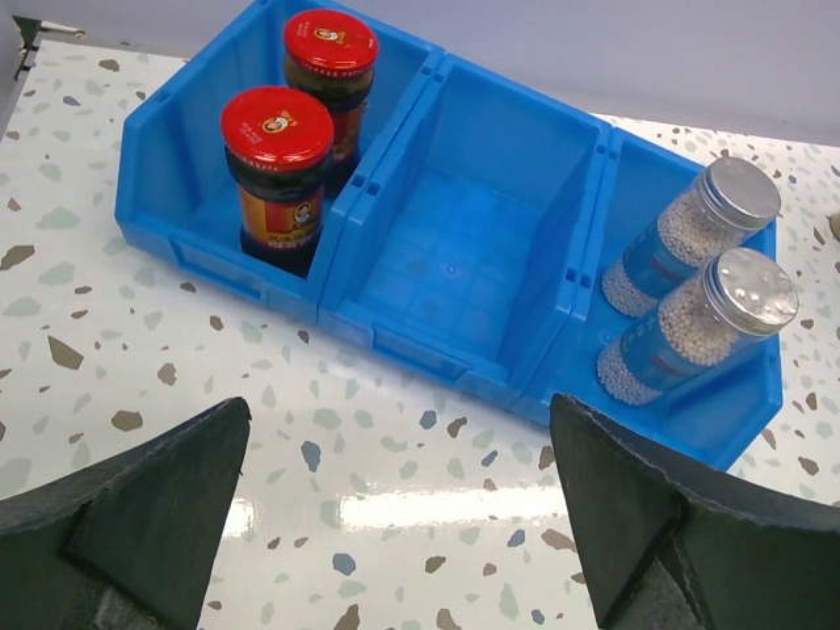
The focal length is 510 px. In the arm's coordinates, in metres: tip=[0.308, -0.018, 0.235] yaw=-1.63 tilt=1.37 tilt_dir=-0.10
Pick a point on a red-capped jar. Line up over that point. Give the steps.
Red-capped jar: at (276, 127)
Where the gripper would land: (343, 522)
Error right in the picture ≈ -0.066 m
Error up in the picture ≈ 0.198 m
Picture right, in the arm's axes = (cos(yaw), sin(yaw)) = (cos(-1.63), sin(-1.63)) = (-0.059, -0.998)
Picture up, in the arm's axes = (-sin(yaw), cos(yaw)) = (0.998, -0.059)
Move = error right * picture right + error up * picture up = -0.066 * (-0.059, -0.998) + 0.198 * (0.998, -0.059) = (0.201, 0.054) m
Goal = tip + move = (0.308, -0.018) + (0.201, 0.054) = (0.509, 0.036) m
Length of the move = sqrt(0.201^2 + 0.054^2) = 0.208 m
Lined up to begin with (within 0.02 m)? 0.208 >= 0.02, so no
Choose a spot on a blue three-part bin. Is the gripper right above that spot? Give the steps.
Blue three-part bin: at (486, 210)
Where the gripper would land: (343, 522)
Error right in the picture ≈ 0.114 m
Error up in the picture ≈ 0.285 m
Picture right, in the arm's axes = (cos(yaw), sin(yaw)) = (cos(-1.63), sin(-1.63)) = (-0.059, -0.998)
Picture up, in the arm's axes = (-sin(yaw), cos(yaw)) = (0.998, -0.059)
Move = error right * picture right + error up * picture up = 0.114 * (-0.059, -0.998) + 0.285 * (0.998, -0.059) = (0.278, -0.131) m
Goal = tip + move = (0.308, -0.018) + (0.278, -0.131) = (0.586, -0.149) m
Length of the move = sqrt(0.278^2 + (-0.131)^2) = 0.307 m
Lined up (within 0.02 m)? 0.307 >= 0.02, so no
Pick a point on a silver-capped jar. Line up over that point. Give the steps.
Silver-capped jar: at (736, 302)
Where the gripper would land: (343, 522)
Error right in the picture ≈ 0.213 m
Error up in the picture ≈ 0.106 m
Picture right, in the arm's axes = (cos(yaw), sin(yaw)) = (cos(-1.63), sin(-1.63)) = (-0.059, -0.998)
Picture up, in the arm's axes = (-sin(yaw), cos(yaw)) = (0.998, -0.059)
Move = error right * picture right + error up * picture up = 0.213 * (-0.059, -0.998) + 0.106 * (0.998, -0.059) = (0.093, -0.219) m
Goal = tip + move = (0.308, -0.018) + (0.093, -0.219) = (0.401, -0.237) m
Length of the move = sqrt(0.093^2 + (-0.219)^2) = 0.238 m
Lined up to begin with (within 0.02 m)? 0.238 >= 0.02, so no
